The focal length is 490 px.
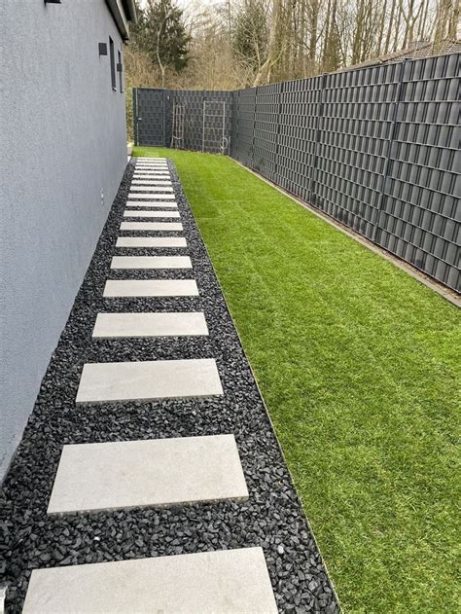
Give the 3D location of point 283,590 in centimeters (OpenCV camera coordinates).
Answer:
(17, 91, 156)

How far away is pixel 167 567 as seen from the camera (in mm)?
1596

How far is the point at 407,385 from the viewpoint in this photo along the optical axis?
9.06 feet

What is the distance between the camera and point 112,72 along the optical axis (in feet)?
26.4

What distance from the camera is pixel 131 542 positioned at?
1.69 meters

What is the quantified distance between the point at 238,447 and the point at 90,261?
295 cm

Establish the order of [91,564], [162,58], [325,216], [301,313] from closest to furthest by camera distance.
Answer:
[91,564] < [301,313] < [325,216] < [162,58]

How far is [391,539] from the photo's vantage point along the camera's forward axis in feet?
5.76

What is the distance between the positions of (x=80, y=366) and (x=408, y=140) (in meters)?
3.71

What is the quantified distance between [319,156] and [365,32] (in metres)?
11.8

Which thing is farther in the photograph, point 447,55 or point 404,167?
point 404,167

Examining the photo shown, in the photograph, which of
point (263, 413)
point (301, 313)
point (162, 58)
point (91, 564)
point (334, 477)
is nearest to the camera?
point (91, 564)

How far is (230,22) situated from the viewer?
72.0ft

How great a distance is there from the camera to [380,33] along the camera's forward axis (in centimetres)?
1585

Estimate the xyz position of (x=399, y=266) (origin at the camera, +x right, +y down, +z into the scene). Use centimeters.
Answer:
(168, -41, 484)

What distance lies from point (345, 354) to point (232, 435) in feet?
3.70

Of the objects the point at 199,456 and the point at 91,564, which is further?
the point at 199,456

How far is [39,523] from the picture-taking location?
5.71ft

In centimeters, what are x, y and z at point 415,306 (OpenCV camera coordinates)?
(149, -1, 391)

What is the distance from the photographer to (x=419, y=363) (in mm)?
3020

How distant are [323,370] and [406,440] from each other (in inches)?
27.4

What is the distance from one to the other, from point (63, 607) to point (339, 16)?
62.8 ft

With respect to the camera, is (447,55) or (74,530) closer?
(74,530)
